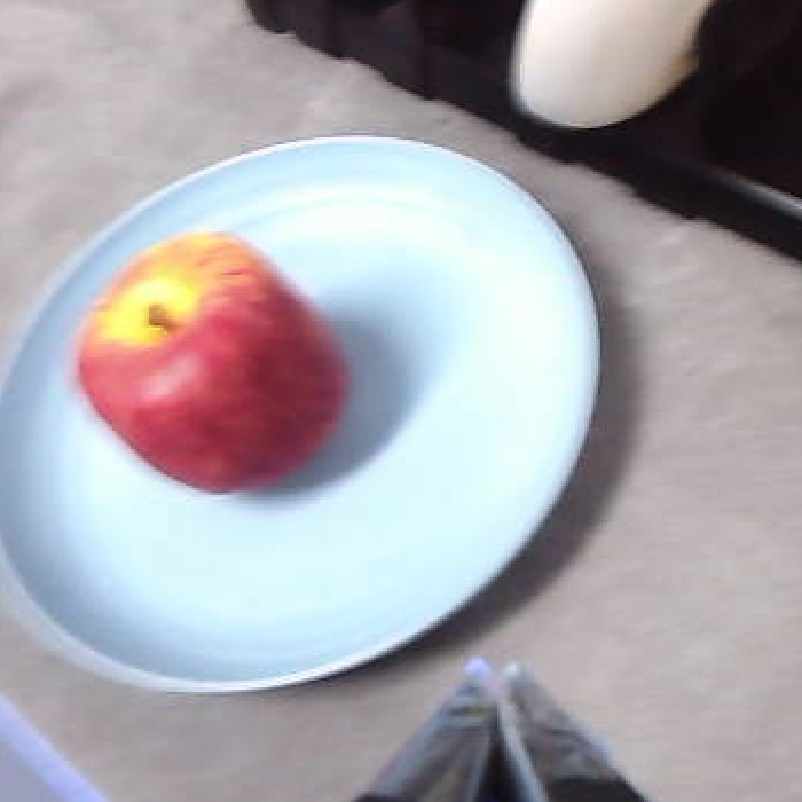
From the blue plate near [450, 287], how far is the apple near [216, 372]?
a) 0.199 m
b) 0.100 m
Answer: b
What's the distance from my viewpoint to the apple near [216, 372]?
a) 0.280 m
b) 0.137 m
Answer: a
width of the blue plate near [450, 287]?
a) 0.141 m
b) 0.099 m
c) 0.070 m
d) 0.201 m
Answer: d
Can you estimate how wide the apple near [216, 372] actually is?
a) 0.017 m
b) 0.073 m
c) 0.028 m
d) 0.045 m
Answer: b
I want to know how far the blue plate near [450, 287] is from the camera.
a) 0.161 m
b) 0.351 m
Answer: b
